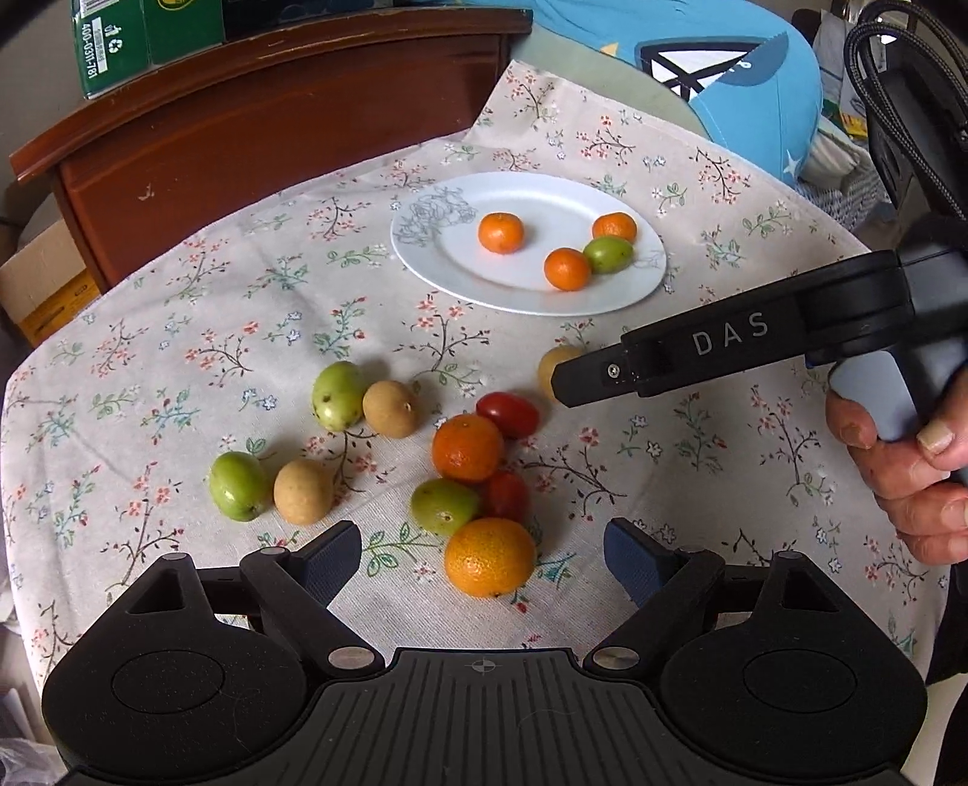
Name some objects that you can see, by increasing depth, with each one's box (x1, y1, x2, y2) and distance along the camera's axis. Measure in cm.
red cherry tomato: [482, 471, 529, 524]; 19.0 cm
red cherry tomato: [476, 392, 540, 440]; 21.4 cm
brown wooden headboard: [10, 7, 531, 291]; 23.5 cm
white oval plate: [391, 172, 667, 317]; 31.6 cm

